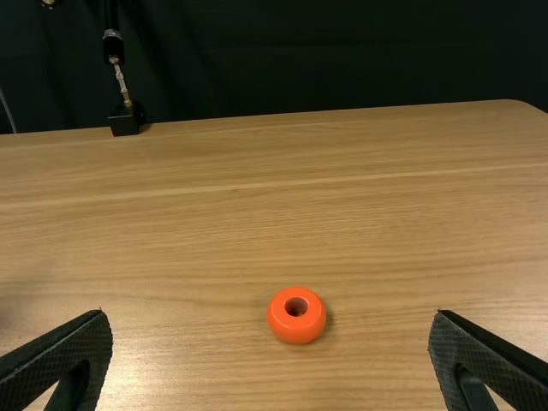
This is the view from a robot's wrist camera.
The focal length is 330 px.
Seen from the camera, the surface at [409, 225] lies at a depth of 33.9 cm.
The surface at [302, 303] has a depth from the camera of 25.1 cm.
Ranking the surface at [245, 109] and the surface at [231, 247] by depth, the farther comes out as the surface at [245, 109].
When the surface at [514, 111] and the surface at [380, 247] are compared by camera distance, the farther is the surface at [514, 111].
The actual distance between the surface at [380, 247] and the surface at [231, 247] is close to 14.4 cm.
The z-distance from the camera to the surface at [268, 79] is 67.8 cm.
